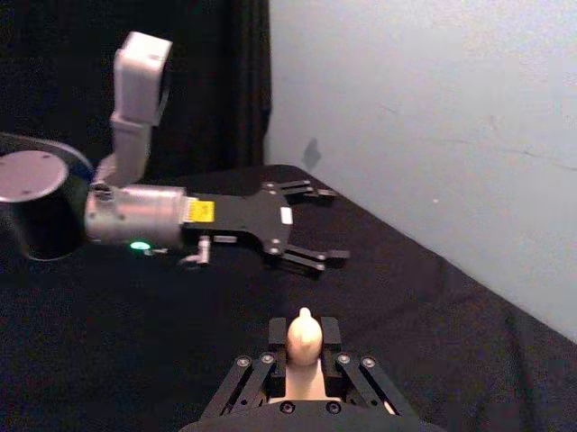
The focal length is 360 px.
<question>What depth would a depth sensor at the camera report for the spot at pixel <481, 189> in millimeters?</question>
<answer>453</answer>
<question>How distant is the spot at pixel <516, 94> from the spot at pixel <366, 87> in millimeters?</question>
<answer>253</answer>
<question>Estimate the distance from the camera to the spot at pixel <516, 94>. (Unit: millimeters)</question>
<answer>396</answer>
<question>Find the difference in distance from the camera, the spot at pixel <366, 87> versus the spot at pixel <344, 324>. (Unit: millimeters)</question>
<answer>210</answer>
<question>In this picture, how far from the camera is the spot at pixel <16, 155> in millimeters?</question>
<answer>278</answer>
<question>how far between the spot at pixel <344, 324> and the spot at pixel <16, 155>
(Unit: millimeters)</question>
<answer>344</answer>
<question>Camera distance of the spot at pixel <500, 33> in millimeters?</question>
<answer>397</answer>
